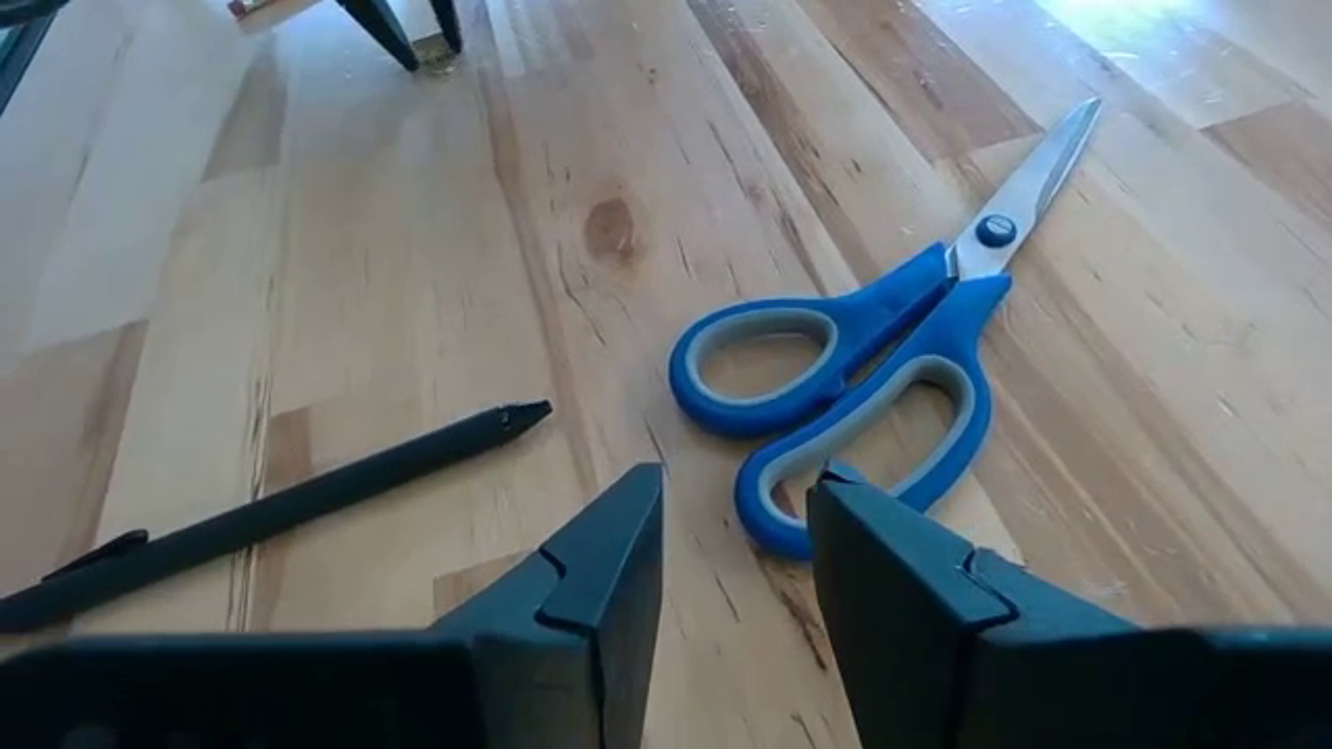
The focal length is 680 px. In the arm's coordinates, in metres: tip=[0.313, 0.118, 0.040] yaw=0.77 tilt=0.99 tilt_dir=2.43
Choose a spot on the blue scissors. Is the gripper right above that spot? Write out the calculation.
Blue scissors: pixel (941, 292)
Going straight down, the gripper lands at: (759, 596)
Gap right in the image: about 0.055 m
Gap up in the image: about 0.080 m
Image right, in the arm's axes = (cos(yaw), sin(yaw)) = (cos(0.77), sin(0.77)) = (0.718, 0.696)
Image up, in the arm's axes = (-sin(yaw), cos(yaw)) = (-0.696, 0.718)
Move = gap right * image right + gap up * image up = 0.055 * (0.718, 0.696) + 0.080 * (-0.696, 0.718) = (-0.016, 0.096) m
Goal = tip + move = (0.313, 0.118) + (-0.016, 0.096) = (0.297, 0.214) m
Length of the move = sqrt((-0.016)^2 + 0.096^2) = 0.097 m
Lined up (within 0.02 m)? 0.097 >= 0.02, so no
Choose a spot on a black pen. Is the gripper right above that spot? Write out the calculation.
Black pen: pixel (132, 560)
Going straight down, the gripper lands at: (759, 596)
Gap right in the image: about -0.151 m
Gap up in the image: about 0.010 m
Image right, in the arm's axes = (cos(yaw), sin(yaw)) = (cos(0.77), sin(0.77)) = (0.718, 0.696)
Image up, in the arm's axes = (-sin(yaw), cos(yaw)) = (-0.696, 0.718)
Move = gap right * image right + gap up * image up = -0.151 * (0.718, 0.696) + 0.010 * (-0.696, 0.718) = (-0.115, -0.098) m
Goal = tip + move = (0.313, 0.118) + (-0.115, -0.098) = (0.198, 0.020) m
Length of the move = sqrt((-0.115)^2 + (-0.098)^2) = 0.151 m
Lined up (within 0.02 m)? 0.151 >= 0.02, so no
